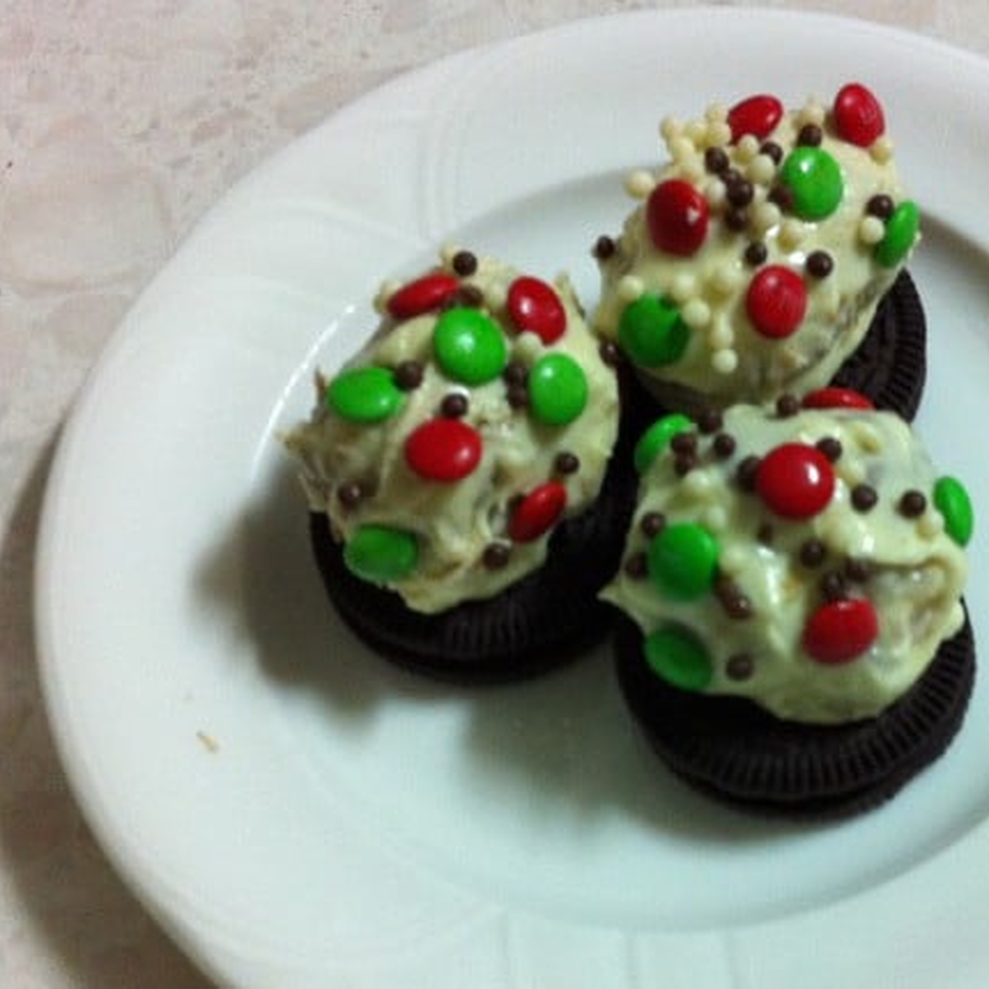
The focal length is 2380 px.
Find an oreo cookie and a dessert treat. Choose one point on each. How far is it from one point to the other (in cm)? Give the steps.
Oreo cookie: pixel (796, 750), depth ≈ 29.2 cm
Dessert treat: pixel (470, 474), depth ≈ 28.9 cm
Gap across the image ≈ 5.2 cm
Depth gap = 29.2 - 28.9 = 0.3 cm
Straight-line distance = √(gap across the image² + depth gap²) = √(5.2² + 0.3²) = 5.2 cm
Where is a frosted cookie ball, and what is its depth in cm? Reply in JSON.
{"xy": [757, 249], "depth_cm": 30.2}
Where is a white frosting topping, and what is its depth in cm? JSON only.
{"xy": [796, 576], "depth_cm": 28.2}
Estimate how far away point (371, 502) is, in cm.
29.2
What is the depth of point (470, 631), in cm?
30.5
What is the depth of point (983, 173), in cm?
34.3
